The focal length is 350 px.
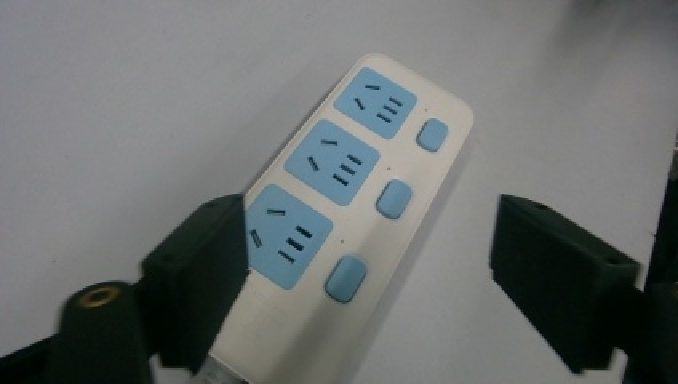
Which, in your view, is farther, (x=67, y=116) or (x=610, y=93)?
(x=610, y=93)

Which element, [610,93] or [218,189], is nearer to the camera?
[218,189]

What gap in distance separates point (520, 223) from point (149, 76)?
20.6 cm

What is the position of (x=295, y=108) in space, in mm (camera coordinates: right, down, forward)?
(-26, -50, 205)

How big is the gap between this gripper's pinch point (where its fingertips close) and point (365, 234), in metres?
0.04

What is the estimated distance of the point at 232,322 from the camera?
0.13 metres

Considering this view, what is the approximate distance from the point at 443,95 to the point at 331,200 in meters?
0.09

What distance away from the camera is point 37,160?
0.17m

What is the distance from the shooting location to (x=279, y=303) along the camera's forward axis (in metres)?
0.14

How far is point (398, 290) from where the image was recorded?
0.17 metres

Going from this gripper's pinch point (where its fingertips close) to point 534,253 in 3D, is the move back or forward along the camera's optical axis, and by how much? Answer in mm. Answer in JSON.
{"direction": "back", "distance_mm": 32}

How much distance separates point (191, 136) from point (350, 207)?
99 millimetres

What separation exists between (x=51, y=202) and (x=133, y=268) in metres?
0.05

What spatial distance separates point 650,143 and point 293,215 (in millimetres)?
249

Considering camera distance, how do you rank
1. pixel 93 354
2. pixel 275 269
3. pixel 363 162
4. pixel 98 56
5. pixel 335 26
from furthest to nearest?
pixel 335 26 → pixel 98 56 → pixel 363 162 → pixel 275 269 → pixel 93 354

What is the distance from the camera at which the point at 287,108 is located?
0.20 m

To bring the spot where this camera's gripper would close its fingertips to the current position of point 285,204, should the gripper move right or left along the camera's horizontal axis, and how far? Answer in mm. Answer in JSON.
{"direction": "left", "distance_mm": 33}

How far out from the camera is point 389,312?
6.62 inches

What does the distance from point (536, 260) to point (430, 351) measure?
0.10m

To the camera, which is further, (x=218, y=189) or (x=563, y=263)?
(x=218, y=189)

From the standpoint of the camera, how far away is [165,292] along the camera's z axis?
0.07 meters

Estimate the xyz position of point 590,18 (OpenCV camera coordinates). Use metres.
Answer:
(0.203, -0.140, 0.277)

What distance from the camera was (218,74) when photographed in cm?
20.7

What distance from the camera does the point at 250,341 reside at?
0.427 ft

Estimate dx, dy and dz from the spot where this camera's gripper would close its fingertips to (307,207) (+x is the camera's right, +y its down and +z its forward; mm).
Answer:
(-23, -1, 39)

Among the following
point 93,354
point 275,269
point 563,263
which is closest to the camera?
point 93,354

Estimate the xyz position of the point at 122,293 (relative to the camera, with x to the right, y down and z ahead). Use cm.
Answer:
(-4.1, 1.9, 6.5)
